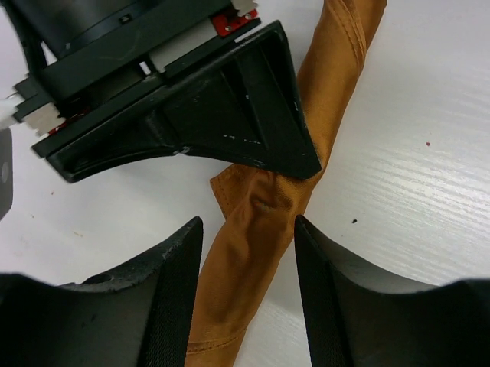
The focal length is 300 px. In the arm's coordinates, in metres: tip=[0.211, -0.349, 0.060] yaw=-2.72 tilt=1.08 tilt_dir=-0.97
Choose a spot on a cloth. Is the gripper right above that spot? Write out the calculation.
Cloth: pixel (261, 202)
Where the gripper would land: (259, 223)
Error right in the picture ≈ 0.001 m
Error up in the picture ≈ 0.013 m
Picture right, in the arm's axes = (cos(yaw), sin(yaw)) = (cos(-2.72), sin(-2.72)) = (-0.912, -0.409)
Picture up, in the arm's axes = (-sin(yaw), cos(yaw)) = (0.409, -0.912)
Move = error right * picture right + error up * picture up = 0.001 * (-0.912, -0.409) + 0.013 * (0.409, -0.912) = (0.004, -0.012) m
Target = tip + move = (0.211, -0.349) + (0.004, -0.012) = (0.215, -0.361) m
Distance to move = sqrt(0.004^2 + (-0.012)^2) = 0.013 m
Lined up (within 0.02 m)? 0.013 < 0.02, so yes
